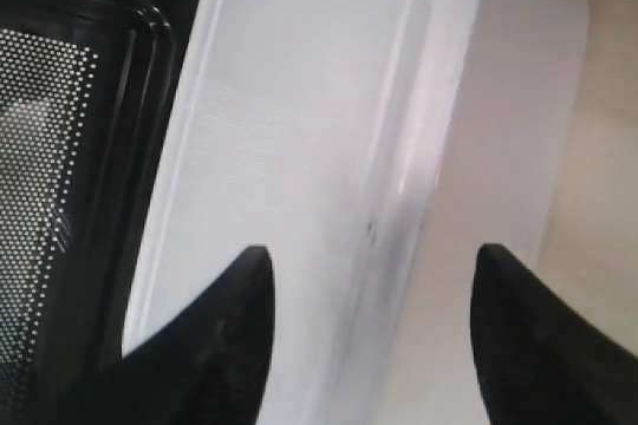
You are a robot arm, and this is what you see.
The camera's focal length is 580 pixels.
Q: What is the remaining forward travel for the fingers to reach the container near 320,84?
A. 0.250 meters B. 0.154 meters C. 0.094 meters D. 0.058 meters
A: D
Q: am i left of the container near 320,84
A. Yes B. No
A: B
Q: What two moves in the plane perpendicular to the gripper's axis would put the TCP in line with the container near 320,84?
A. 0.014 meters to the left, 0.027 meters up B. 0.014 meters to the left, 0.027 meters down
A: A
